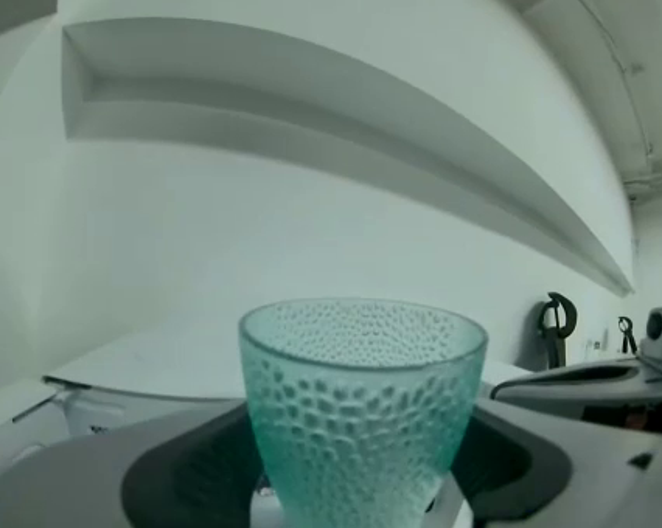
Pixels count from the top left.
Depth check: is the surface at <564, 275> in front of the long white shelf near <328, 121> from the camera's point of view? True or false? false
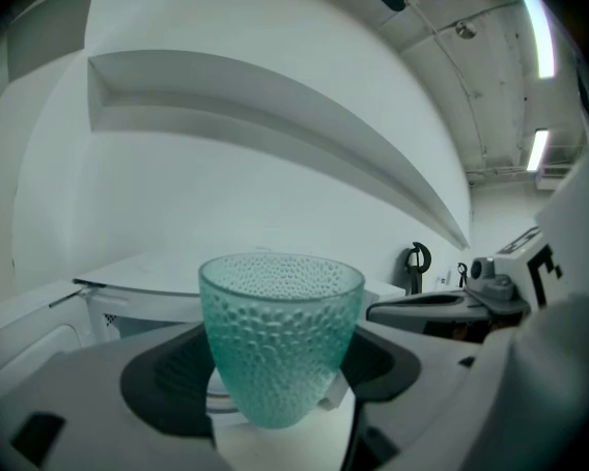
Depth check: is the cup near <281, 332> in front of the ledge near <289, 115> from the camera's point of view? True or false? true
